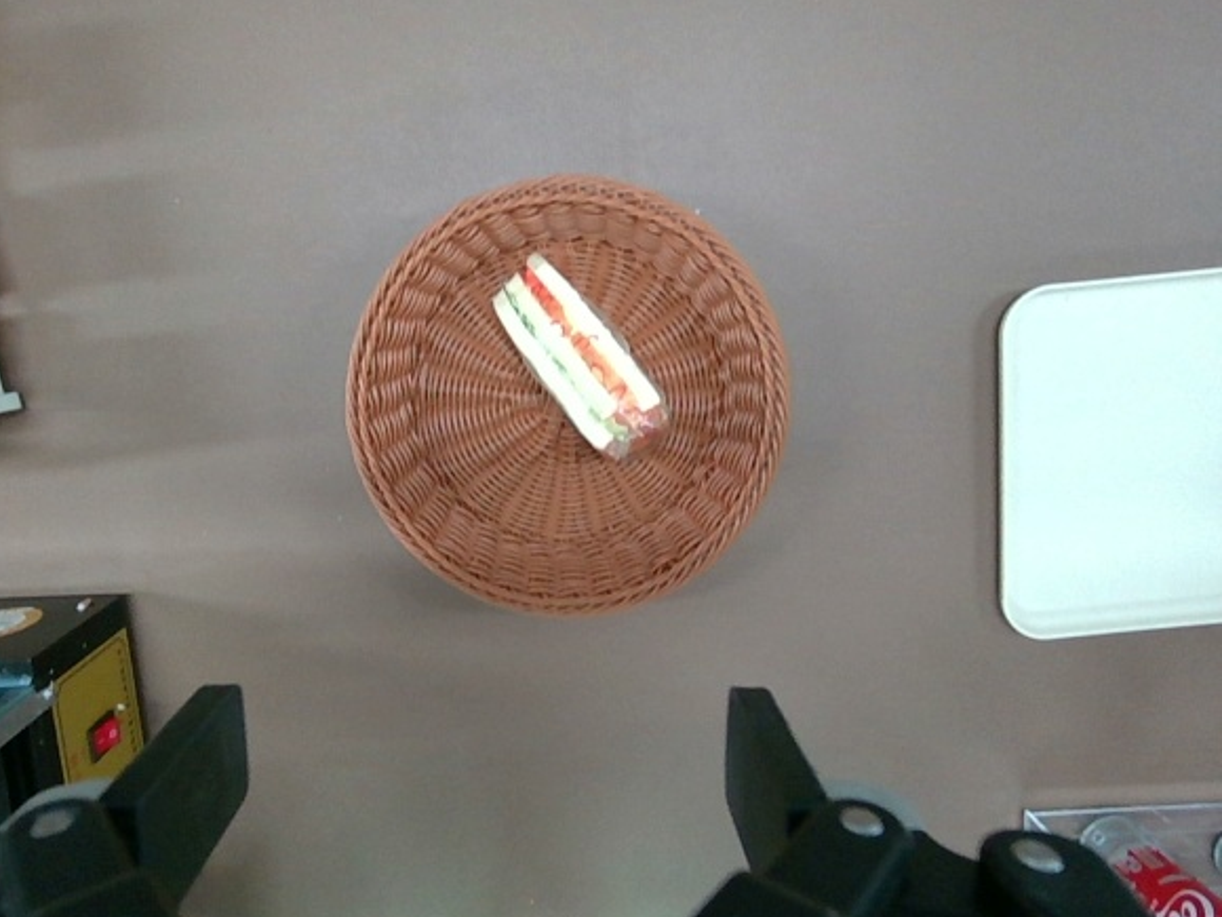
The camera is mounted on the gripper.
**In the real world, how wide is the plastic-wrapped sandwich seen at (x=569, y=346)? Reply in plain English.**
Looks like 0.051 m.

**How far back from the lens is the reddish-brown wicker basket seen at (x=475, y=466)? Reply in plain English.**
It's roughly 0.595 m from the lens.

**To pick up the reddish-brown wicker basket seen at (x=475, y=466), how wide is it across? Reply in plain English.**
0.290 m

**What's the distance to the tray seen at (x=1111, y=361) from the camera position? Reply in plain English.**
Its depth is about 0.589 m.

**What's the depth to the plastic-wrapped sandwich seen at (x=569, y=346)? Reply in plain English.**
0.498 m from the camera.

